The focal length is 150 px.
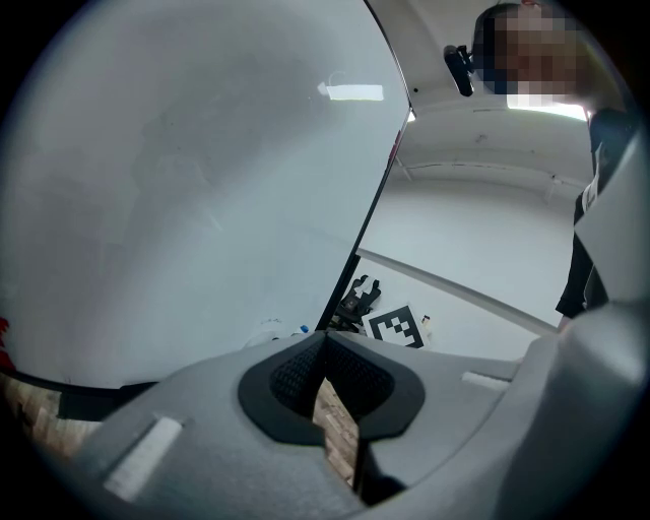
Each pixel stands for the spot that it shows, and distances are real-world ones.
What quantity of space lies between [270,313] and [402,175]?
11.251ft

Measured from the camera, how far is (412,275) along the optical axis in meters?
2.30

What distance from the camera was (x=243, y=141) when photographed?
0.13 metres

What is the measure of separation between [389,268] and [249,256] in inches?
109.57

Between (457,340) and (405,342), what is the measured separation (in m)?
2.43

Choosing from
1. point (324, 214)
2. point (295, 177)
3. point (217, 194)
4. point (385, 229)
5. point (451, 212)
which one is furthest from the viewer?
point (385, 229)

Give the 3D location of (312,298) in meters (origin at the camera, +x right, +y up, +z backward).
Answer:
(-0.027, -0.091, -0.340)

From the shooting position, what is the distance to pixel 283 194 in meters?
0.20

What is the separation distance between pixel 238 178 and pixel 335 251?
24.3cm

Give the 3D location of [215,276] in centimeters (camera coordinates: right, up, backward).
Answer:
(-13.1, -2.3, -16.2)

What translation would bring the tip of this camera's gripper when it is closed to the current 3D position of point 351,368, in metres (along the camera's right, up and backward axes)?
(0.009, -0.013, 0.030)

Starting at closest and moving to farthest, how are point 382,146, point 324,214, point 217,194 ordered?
point 217,194, point 324,214, point 382,146

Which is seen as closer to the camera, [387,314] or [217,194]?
[217,194]

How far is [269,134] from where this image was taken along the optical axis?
0.15 m

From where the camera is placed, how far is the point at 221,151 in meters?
0.12

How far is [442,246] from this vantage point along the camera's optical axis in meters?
2.02

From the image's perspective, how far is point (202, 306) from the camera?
0.16 m

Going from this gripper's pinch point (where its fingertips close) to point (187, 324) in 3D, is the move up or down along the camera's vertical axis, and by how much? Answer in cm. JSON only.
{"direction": "down", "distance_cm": 3.0}

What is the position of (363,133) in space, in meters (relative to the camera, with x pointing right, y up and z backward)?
(0.081, 0.261, -0.264)

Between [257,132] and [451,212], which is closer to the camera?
[257,132]

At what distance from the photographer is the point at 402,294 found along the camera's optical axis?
7.693 feet

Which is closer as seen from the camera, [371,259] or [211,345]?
[211,345]

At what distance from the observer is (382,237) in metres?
2.87

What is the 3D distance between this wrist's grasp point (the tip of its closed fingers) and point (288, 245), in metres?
0.16

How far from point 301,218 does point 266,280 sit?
0.11m

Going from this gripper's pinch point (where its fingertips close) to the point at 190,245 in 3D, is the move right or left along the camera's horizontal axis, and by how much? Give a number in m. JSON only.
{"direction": "left", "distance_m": 0.147}

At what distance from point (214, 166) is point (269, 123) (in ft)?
0.27
